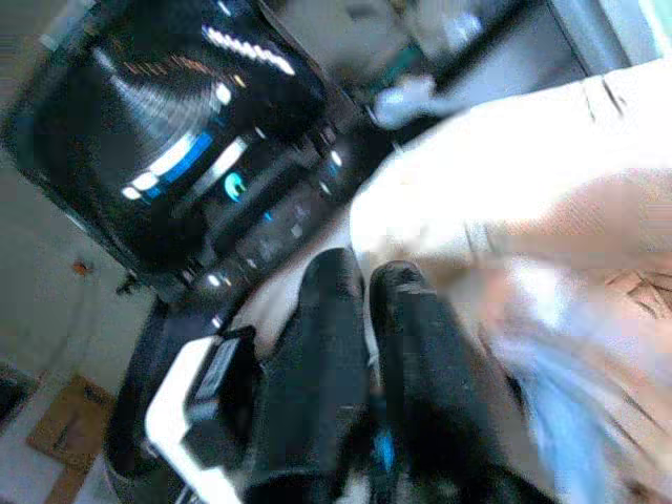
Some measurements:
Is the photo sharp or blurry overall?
Blurry

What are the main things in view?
Black gripper fingers, pale fabric, a dark glossy machine

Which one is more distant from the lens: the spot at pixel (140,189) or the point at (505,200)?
spot at pixel (140,189)

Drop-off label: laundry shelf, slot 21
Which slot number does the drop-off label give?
Slot 21

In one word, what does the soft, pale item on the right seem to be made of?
Fabric

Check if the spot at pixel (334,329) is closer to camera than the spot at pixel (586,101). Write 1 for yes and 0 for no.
1

